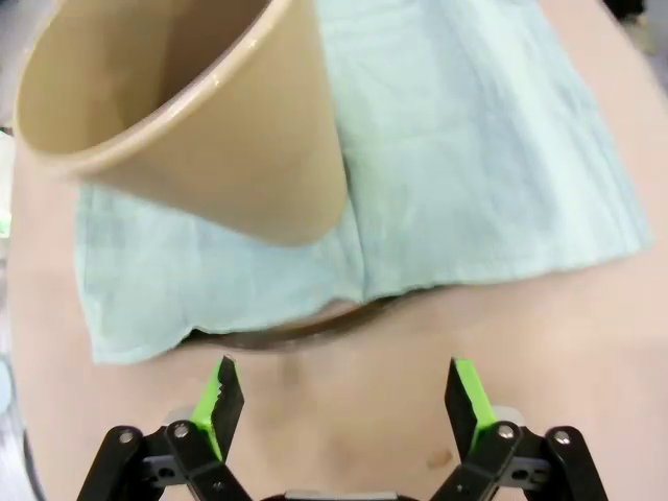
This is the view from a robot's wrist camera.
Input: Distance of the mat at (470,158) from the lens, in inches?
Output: 8 in
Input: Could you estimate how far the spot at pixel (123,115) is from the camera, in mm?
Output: 117 mm
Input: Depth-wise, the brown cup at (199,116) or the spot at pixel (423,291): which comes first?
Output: The brown cup at (199,116)
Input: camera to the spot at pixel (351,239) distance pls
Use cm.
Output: 21 cm
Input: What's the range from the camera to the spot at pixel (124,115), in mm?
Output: 117 mm
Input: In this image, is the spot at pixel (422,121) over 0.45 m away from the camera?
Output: No
